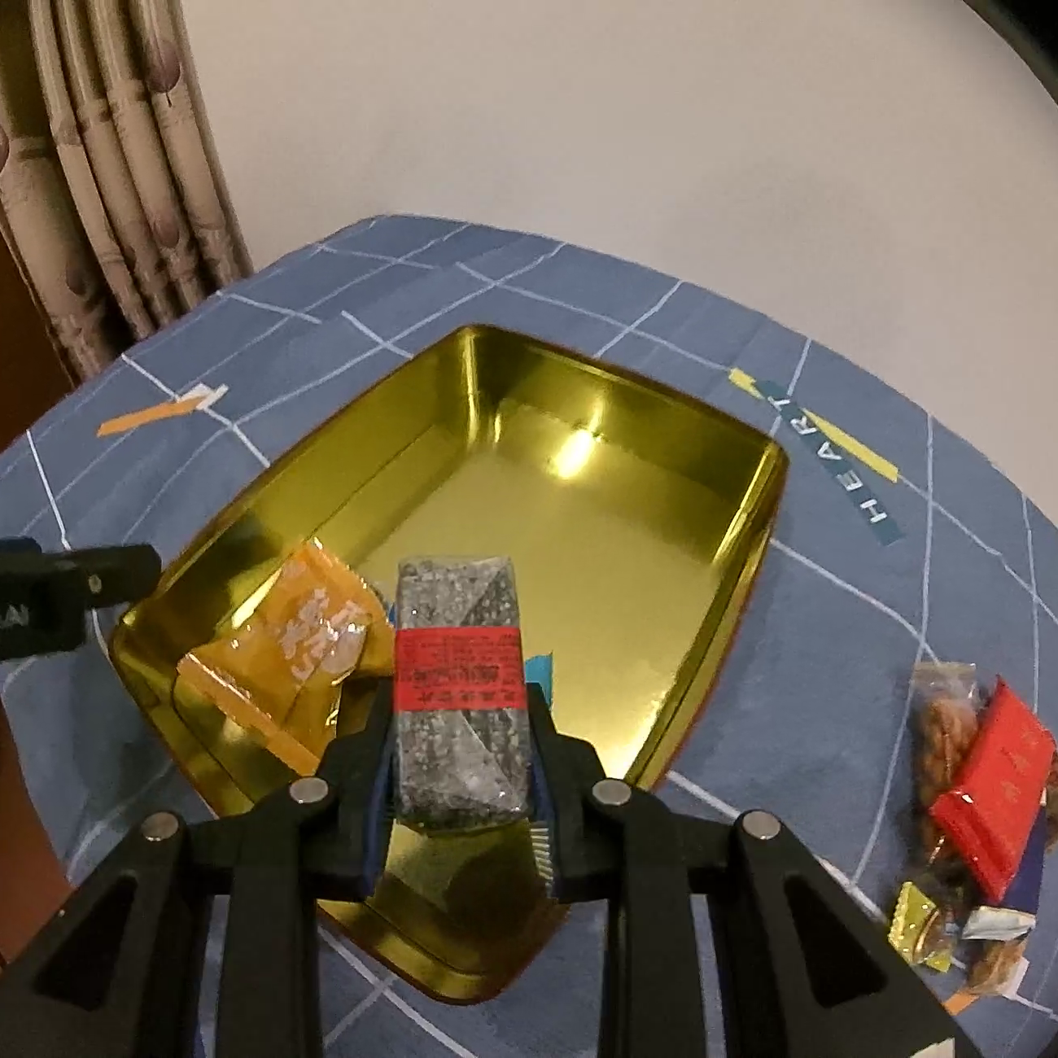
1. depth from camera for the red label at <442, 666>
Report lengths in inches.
3.9 inches
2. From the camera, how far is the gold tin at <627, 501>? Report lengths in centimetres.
22.7 centimetres
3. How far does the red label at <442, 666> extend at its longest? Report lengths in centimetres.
2.5 centimetres
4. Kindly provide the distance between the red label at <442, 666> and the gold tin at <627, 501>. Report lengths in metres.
0.161 metres
